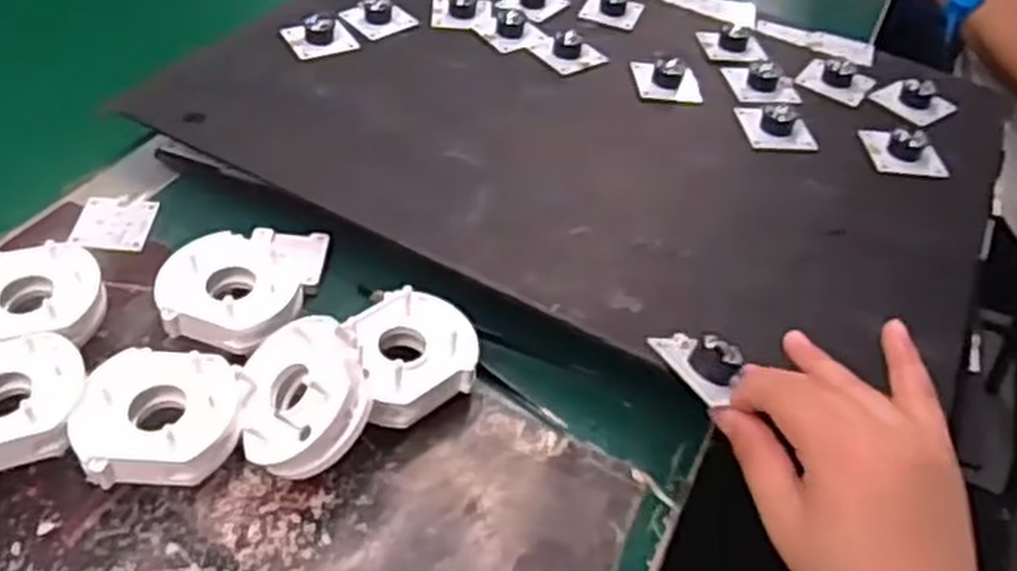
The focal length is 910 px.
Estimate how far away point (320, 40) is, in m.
0.634
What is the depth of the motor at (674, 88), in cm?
62.8
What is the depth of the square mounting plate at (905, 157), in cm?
58.4
